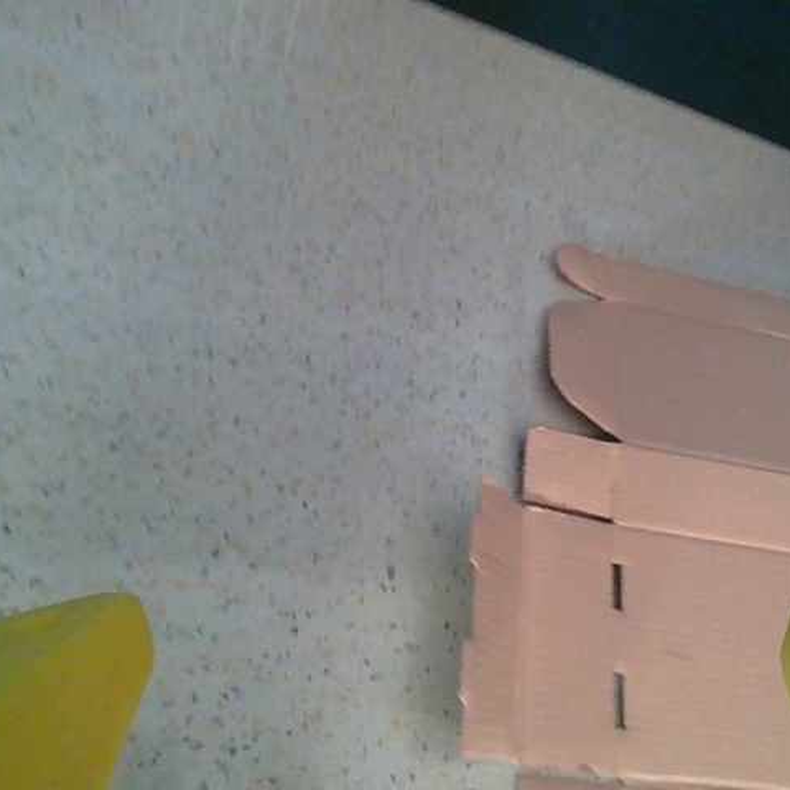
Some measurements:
Would the gripper still be short of the cardboard at column 692, row 366 after advancing 18 inches in the direction it points?
Answer: no
Gripper needs to go left or right to reach the cardboard at column 692, row 366?
Answer: right
